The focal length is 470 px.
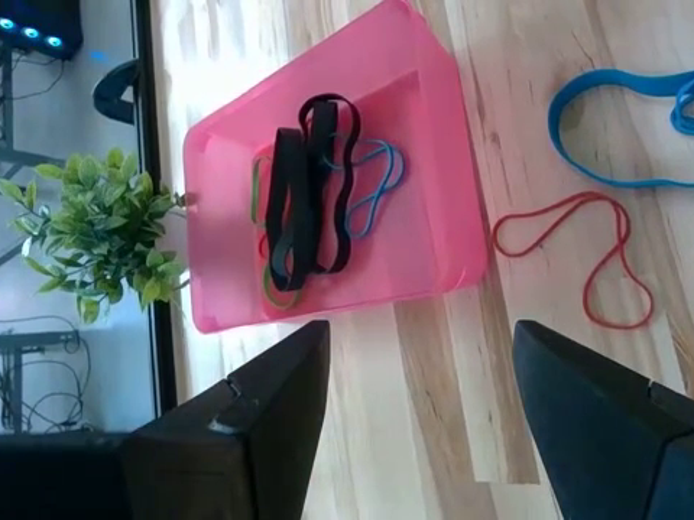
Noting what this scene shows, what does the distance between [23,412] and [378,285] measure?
10.433 feet

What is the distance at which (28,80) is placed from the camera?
3.311 m

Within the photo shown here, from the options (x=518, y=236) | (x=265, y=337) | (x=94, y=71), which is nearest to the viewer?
(x=518, y=236)

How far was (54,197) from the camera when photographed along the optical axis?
0.429 meters

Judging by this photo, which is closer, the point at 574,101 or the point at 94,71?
the point at 574,101

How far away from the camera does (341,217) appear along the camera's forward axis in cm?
37.7

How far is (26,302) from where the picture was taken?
3233 millimetres

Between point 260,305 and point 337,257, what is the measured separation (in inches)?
4.43

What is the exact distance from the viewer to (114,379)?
2.612m

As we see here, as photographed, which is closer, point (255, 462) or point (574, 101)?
point (255, 462)

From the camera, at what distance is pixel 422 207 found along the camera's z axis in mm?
337

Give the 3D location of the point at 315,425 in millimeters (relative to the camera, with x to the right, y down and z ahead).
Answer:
(-6, 33, 93)

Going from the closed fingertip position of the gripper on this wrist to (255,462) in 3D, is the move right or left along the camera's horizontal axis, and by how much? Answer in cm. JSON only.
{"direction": "left", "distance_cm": 3.2}

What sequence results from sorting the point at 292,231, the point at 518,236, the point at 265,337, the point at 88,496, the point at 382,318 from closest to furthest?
1. the point at 88,496
2. the point at 518,236
3. the point at 382,318
4. the point at 292,231
5. the point at 265,337

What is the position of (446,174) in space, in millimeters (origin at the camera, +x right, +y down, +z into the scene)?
(57, -50, 267)

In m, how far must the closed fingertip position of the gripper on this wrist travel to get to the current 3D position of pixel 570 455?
0.038

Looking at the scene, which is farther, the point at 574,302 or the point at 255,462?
the point at 574,302

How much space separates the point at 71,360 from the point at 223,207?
297.6 cm

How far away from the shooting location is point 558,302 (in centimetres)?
26.9

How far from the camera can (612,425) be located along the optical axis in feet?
0.216

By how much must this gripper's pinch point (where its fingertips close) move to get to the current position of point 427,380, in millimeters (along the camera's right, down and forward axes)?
(37, 65, 219)

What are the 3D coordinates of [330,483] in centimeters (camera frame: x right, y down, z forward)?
(-1.3, 18.2, 38.1)

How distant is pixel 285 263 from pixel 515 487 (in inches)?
9.44

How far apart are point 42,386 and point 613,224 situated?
130.92 inches

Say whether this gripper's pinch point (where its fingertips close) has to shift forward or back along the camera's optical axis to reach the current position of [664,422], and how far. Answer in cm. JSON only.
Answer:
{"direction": "back", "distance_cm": 5.0}

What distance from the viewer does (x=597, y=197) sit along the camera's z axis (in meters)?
0.257

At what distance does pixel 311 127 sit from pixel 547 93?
0.182m
